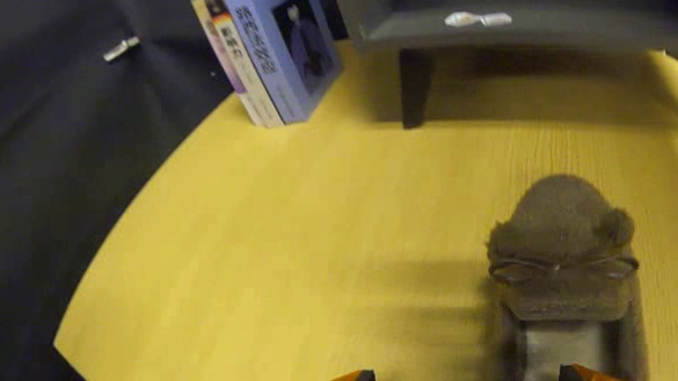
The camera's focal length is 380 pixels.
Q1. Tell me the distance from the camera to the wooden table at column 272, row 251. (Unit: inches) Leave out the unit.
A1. 13.2

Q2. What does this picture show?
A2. A yellowish wooden table with a brown figure wearing glasses, a couple of upright books and a dark raised stand, next to black fabric.

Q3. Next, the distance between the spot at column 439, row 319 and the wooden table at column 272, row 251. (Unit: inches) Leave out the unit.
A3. 6.7

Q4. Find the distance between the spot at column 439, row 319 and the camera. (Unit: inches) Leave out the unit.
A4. 8.8

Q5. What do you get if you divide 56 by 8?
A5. Seven

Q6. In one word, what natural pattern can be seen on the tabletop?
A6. Woodgrain

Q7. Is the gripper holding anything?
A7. Nothing that can be seen

